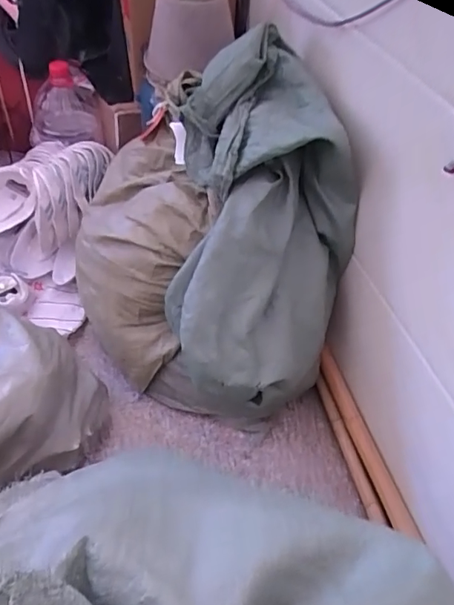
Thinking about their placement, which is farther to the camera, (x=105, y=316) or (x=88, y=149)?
(x=88, y=149)

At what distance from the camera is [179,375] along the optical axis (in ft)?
4.138

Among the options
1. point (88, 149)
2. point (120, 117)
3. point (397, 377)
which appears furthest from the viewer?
point (120, 117)

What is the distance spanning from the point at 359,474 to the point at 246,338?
472mm

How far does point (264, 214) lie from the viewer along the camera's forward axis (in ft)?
3.269

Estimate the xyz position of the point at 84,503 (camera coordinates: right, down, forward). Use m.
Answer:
(-0.182, 0.256, 0.611)

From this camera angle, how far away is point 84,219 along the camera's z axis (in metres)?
1.331

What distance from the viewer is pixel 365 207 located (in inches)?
41.92

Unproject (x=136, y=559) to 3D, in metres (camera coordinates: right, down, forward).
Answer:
(-0.095, 0.268, 0.500)

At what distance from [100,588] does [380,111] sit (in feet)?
4.039

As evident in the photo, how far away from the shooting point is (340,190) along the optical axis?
40.87 inches

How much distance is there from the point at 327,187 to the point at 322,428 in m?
0.630

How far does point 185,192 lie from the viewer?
1.147 metres

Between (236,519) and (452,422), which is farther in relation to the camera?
(452,422)

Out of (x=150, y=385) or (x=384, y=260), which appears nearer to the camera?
(x=384, y=260)

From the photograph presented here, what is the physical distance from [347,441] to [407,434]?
162 millimetres

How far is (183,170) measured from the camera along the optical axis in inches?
45.04

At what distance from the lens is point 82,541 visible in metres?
0.498

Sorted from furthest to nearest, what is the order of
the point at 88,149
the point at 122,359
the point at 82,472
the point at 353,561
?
the point at 88,149
the point at 122,359
the point at 82,472
the point at 353,561

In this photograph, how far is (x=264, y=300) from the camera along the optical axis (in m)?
1.024

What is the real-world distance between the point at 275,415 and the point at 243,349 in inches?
12.89

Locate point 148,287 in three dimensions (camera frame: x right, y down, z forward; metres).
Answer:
(-0.189, -0.037, 1.163)

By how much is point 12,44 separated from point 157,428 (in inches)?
50.41
